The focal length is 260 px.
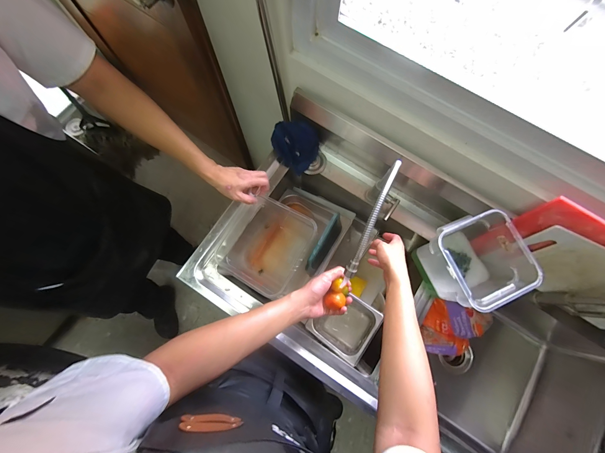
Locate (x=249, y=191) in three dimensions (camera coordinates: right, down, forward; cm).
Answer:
(-14.8, -9.9, 72.9)

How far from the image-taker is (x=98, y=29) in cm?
126.4

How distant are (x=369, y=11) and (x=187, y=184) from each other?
1960 millimetres

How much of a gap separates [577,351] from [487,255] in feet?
1.466

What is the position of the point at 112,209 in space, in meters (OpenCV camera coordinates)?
(-0.452, -0.041, 0.619)

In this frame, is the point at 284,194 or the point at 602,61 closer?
the point at 284,194

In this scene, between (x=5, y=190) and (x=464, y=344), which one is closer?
(x=5, y=190)

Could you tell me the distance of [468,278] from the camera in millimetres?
682

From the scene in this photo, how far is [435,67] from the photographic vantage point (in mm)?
2012

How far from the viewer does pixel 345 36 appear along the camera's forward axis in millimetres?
596

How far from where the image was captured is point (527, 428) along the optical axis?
0.802m

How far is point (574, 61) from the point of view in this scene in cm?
178.9

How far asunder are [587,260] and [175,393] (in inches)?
33.62

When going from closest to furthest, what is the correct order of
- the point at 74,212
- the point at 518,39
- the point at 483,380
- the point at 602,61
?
the point at 74,212 < the point at 483,380 < the point at 602,61 < the point at 518,39

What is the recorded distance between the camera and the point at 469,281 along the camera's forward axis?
682mm

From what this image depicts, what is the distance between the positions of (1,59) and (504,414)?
143.6 centimetres

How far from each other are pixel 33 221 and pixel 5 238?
0.148 ft

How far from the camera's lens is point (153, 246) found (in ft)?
2.885

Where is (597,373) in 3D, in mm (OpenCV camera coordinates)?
(817, 406, 718)

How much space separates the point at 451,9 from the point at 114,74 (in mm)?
2700

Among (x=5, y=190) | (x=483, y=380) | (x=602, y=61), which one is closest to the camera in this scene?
(x=5, y=190)

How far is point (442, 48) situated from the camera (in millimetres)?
2042

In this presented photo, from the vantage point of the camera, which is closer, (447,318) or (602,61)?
(447,318)
